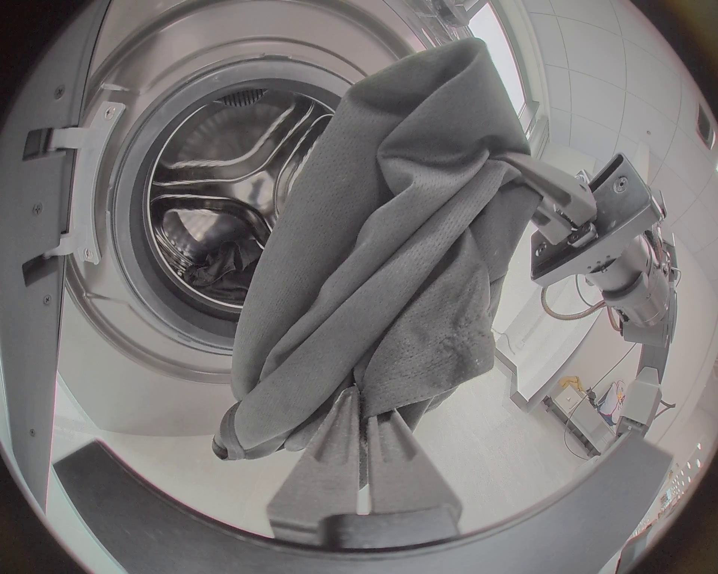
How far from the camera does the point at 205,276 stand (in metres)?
0.283

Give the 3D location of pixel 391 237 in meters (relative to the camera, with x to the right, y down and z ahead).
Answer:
(0.012, -0.018, 0.070)

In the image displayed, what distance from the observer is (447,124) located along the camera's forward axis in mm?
63

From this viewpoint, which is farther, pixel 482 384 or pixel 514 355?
pixel 514 355

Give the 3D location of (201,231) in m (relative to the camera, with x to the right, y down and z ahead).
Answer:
(-0.344, -0.122, 0.346)

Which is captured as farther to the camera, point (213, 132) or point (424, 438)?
point (424, 438)

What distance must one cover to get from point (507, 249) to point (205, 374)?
1.119ft

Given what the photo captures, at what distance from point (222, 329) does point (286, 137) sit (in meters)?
0.385

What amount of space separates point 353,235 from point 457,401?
117.9 cm

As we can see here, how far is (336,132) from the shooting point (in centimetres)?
6.6

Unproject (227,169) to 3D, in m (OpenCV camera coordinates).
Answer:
(-0.261, -0.232, 0.304)

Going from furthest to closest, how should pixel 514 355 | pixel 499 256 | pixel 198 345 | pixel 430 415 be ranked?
pixel 514 355, pixel 430 415, pixel 198 345, pixel 499 256

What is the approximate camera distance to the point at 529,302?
1.837 meters

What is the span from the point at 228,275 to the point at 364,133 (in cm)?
33.3

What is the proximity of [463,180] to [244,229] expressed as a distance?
0.450 m

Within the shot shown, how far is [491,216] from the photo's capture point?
0.278 ft

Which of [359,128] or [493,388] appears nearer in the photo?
[359,128]

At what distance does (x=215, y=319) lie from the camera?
0.217m

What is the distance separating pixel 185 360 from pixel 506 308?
250.9 cm

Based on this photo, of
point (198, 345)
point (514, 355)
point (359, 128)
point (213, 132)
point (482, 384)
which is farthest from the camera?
point (514, 355)

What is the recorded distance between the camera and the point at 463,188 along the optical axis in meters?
0.075

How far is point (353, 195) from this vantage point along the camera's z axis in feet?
0.254

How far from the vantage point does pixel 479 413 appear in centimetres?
88.0
